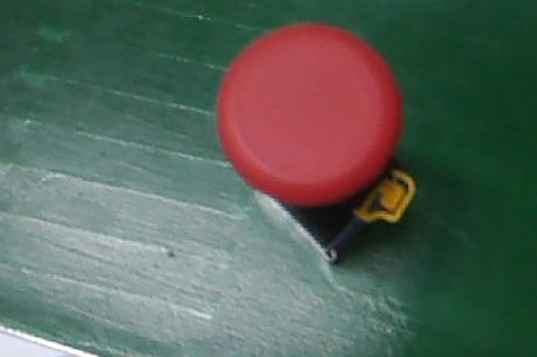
Grasp planning: width of the red button? (Unit: centimeters) Round it. Number only. 4
Please report the distance between the lens and the red button. (Unit: centimeters) Round it. Number only. 16
